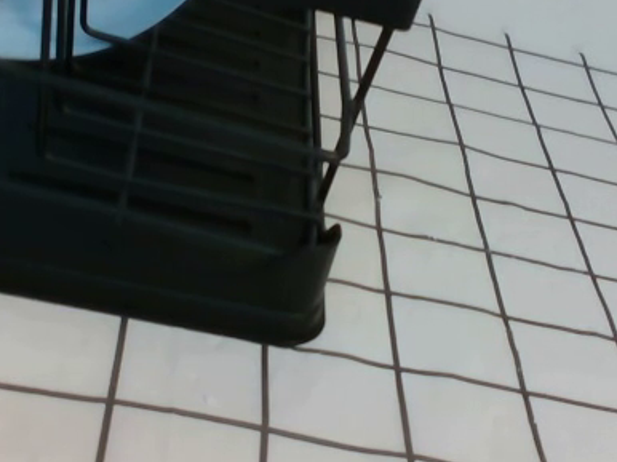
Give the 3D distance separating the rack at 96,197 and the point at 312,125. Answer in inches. Somewhere around 3.8 in.
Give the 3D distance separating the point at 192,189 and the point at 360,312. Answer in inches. Somewhere around 2.5 in.
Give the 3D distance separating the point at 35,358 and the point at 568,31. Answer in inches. Somewhere around 12.7 in.
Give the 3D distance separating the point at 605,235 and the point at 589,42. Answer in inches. Somewhere around 5.5 in.
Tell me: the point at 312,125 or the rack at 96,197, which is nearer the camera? It looks like the rack at 96,197 is nearer.
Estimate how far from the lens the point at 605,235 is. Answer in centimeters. About 37.1 cm from the camera.
